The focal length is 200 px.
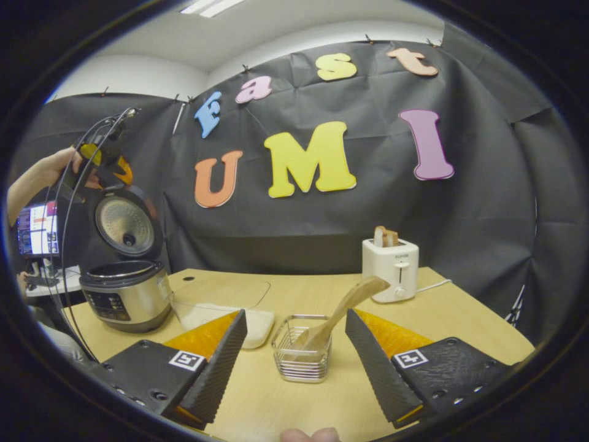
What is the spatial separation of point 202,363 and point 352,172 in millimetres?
714

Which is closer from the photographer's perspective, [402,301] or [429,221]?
[402,301]

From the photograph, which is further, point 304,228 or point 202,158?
point 202,158

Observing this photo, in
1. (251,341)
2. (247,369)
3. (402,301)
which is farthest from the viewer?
(402,301)

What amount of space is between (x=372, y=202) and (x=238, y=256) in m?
0.612

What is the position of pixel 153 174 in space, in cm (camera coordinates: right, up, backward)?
(-88.5, 35.9, -101.8)

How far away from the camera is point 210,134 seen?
994 mm

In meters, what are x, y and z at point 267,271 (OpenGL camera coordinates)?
(-0.113, -0.238, -0.827)

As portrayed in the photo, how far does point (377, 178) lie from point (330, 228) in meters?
0.260

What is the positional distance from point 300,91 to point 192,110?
0.817 meters

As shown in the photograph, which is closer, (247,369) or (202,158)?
(247,369)

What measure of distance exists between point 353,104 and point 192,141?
0.946 metres

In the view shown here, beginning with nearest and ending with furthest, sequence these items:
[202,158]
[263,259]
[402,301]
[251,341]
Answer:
1. [251,341]
2. [402,301]
3. [263,259]
4. [202,158]

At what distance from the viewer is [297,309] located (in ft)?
1.543

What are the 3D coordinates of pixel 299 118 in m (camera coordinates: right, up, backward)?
(0.024, 0.499, -0.762)

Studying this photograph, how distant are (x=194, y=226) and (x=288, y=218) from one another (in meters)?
0.529

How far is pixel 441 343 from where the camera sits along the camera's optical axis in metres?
0.060

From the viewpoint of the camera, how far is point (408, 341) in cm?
7.9

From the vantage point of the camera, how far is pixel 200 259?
0.969 meters

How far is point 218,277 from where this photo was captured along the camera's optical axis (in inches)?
30.60

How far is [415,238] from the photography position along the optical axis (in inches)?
24.24

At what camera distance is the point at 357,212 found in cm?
67.3

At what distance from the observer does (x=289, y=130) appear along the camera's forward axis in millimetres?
785
